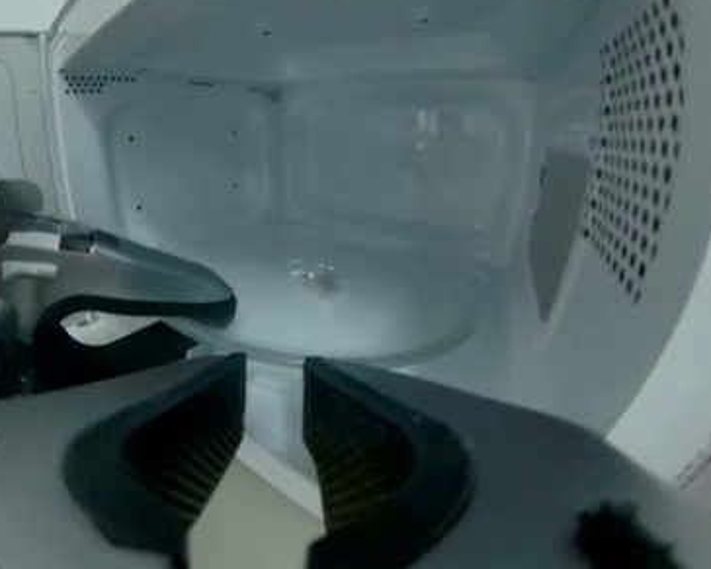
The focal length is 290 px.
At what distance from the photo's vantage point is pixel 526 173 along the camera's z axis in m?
0.25

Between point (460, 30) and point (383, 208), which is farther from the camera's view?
point (383, 208)

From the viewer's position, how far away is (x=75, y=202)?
0.470ft

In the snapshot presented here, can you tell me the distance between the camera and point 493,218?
11.31 inches

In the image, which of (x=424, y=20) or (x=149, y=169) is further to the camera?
(x=149, y=169)

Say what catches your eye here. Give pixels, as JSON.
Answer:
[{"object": "microwave", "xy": [643, 139]}]

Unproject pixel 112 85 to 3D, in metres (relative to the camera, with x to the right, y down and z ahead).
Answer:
(-0.170, -0.138, 0.130)

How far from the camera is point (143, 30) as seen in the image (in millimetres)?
72

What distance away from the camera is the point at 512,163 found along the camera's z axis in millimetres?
255

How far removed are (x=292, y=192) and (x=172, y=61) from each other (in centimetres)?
22.5

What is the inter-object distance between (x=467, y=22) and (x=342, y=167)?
0.21m

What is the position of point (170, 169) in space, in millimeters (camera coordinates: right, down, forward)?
(-172, -104, 225)

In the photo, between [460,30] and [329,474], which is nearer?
[329,474]

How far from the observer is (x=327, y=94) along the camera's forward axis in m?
0.28

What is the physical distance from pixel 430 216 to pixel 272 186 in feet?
0.64

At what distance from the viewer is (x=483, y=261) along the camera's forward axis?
1.017ft

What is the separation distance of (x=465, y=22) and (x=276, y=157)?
0.26 m

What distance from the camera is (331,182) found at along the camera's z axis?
338mm
